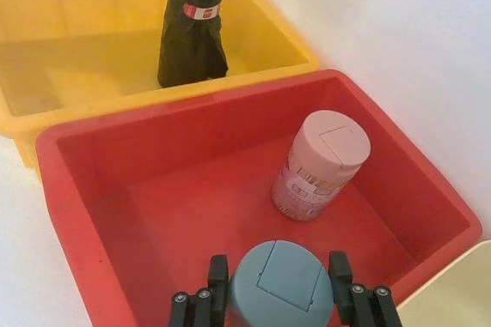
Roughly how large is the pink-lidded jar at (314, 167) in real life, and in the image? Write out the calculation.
Real size ≈ 8.8 cm
Endpoints: (282, 211), (351, 119)
Size in the image = √((351 − 282)² + (211 − 119)²) = 115 px
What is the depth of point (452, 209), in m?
0.24
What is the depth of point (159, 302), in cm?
21.9
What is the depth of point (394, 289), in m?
0.19
